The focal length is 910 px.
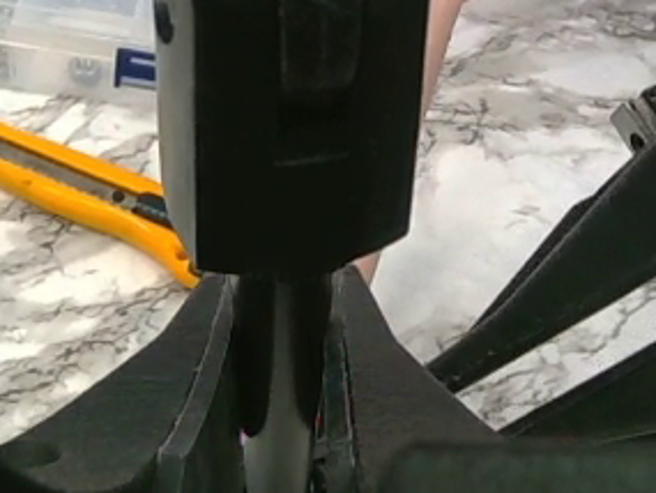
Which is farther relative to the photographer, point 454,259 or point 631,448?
point 454,259

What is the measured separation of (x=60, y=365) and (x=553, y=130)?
0.927ft

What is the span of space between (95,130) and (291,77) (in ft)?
1.158

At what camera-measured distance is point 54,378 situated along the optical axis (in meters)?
0.342

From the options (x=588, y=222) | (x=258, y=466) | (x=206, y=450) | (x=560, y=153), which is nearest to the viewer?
(x=206, y=450)

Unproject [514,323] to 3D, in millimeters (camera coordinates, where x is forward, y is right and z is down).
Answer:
(165, 34, 14)

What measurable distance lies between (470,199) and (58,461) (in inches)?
15.04

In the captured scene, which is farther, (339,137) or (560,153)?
(560,153)

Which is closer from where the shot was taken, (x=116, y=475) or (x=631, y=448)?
(x=631, y=448)

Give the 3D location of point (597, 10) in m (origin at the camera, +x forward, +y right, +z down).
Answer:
(0.558, 0.170, -0.149)

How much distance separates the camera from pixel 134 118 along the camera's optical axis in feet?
1.389

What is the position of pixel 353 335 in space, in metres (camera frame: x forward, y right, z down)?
(0.110, 0.003, 0.011)

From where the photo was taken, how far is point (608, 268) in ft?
0.508

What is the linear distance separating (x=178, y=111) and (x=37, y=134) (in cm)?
34.4

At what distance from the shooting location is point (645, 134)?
0.649 ft

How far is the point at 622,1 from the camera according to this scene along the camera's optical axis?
57.1cm

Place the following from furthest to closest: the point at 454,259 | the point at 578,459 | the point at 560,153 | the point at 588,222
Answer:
the point at 560,153
the point at 454,259
the point at 588,222
the point at 578,459

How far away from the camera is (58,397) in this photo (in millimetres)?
338

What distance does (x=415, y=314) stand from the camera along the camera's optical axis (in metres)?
0.395

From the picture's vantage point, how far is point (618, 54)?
536mm

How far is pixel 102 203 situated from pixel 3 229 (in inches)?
1.67

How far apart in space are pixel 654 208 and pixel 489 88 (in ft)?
1.163

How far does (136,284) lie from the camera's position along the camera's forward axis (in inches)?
14.68
